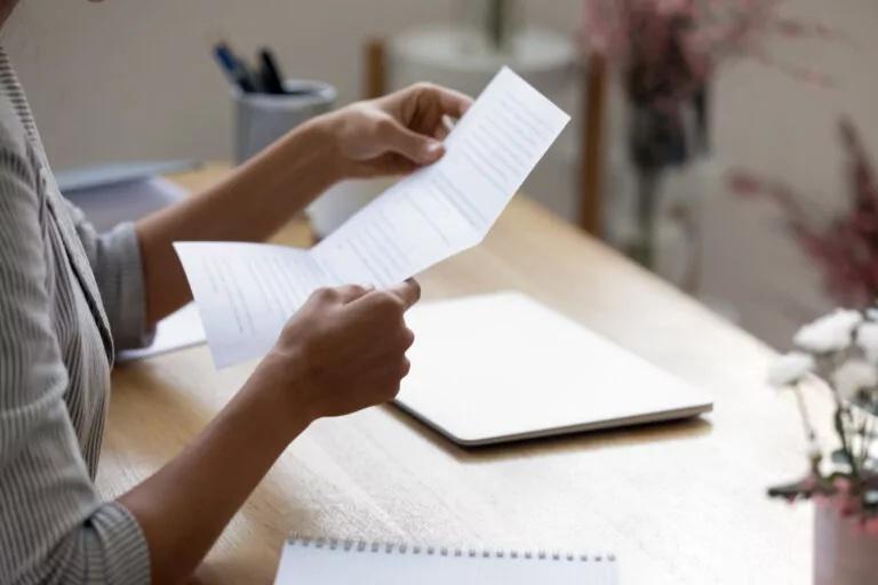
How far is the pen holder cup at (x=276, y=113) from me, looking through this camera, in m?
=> 1.865
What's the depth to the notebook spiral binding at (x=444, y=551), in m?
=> 1.271
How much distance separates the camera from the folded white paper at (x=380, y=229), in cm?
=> 145.8
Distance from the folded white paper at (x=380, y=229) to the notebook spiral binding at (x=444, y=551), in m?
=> 0.271
